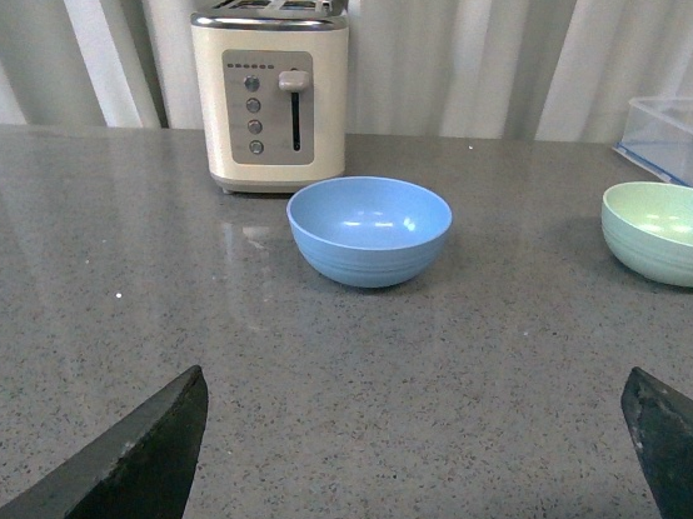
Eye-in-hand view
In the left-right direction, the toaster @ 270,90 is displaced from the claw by 0.098 meters left.
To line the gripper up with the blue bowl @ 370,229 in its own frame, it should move 0.001 meters left and 0.128 meters down.
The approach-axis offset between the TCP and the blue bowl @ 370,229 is 0.360 meters.
